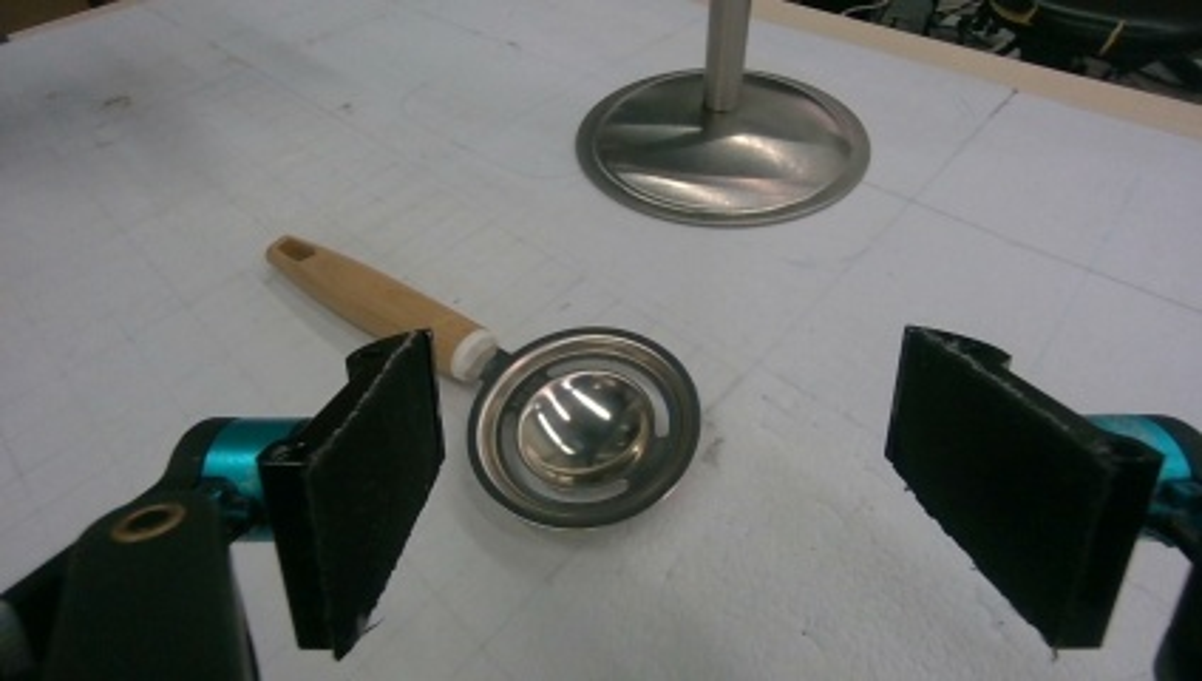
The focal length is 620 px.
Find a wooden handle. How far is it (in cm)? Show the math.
Location: (378, 305)
Edges: (365, 331), (393, 278)
Size in the image = sqrt((393 - 365)^2 + (331 - 278)^2) = 60 px
Physical size ≈ 2.2 cm
Distance = focal length * physical size / size in the image = 620 * 2.2 / 60 = 22.7 cm
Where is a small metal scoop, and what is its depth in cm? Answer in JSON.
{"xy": [585, 412], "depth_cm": 19.8}
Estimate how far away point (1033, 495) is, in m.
0.073
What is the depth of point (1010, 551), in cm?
7.7
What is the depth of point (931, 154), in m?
0.298
